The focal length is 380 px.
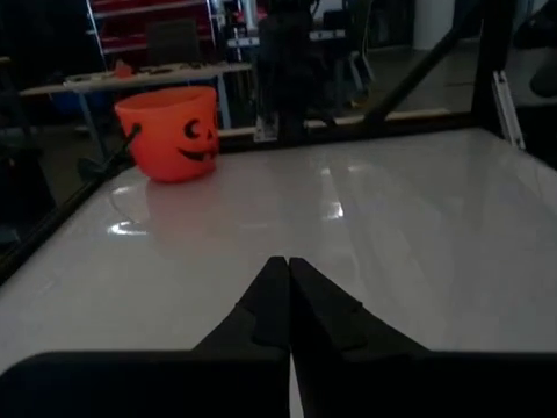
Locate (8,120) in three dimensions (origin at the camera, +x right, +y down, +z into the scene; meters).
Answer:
(-2.553, -0.841, 3.407)

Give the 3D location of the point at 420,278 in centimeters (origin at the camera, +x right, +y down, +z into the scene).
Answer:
(13.8, 6.7, 37.1)

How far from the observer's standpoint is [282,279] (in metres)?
0.089

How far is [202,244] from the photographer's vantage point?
464mm

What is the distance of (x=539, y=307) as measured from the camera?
1.059 feet

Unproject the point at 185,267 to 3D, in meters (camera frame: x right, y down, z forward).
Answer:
(-0.107, 0.067, 0.424)

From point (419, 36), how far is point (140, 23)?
317.7cm

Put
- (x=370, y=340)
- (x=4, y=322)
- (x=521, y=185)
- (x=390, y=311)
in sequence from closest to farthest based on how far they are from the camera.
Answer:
1. (x=370, y=340)
2. (x=390, y=311)
3. (x=4, y=322)
4. (x=521, y=185)

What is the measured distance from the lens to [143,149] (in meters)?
0.609

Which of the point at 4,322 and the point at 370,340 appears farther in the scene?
the point at 4,322

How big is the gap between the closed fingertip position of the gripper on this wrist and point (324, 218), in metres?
0.385

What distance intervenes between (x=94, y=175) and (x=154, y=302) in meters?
0.410

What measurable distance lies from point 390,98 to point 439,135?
11.6cm

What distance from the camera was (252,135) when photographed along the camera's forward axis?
808mm

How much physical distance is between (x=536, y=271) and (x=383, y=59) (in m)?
4.694

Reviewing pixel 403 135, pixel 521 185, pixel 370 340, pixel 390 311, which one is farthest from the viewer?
pixel 403 135

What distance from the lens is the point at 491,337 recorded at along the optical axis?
11.75 inches

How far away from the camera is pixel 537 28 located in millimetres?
768

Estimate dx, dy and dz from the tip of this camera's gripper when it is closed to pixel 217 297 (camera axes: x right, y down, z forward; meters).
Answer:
(-0.066, 0.069, 0.262)

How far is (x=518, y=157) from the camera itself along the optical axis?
597 millimetres

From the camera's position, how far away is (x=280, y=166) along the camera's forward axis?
2.174 feet

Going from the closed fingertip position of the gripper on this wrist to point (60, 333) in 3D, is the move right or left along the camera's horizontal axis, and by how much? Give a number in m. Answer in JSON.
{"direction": "left", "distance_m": 0.213}

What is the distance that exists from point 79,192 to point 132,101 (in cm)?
18.7

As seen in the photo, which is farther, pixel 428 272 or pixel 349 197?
pixel 349 197

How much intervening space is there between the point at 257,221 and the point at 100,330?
23.2 centimetres

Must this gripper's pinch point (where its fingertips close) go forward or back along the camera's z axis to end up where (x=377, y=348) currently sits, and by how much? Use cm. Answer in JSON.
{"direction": "back", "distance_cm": 5.1}
